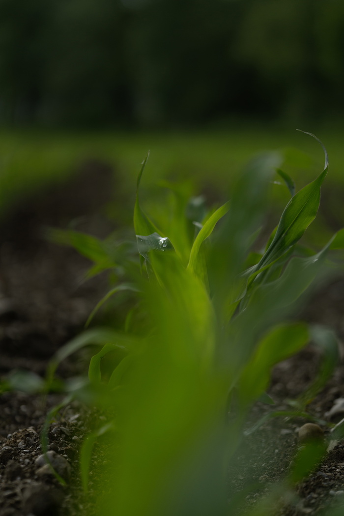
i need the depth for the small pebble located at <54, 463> 55.5 centimeters.
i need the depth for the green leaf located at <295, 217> 57.0 centimeters.
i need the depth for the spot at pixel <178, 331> 44.5 centimeters.
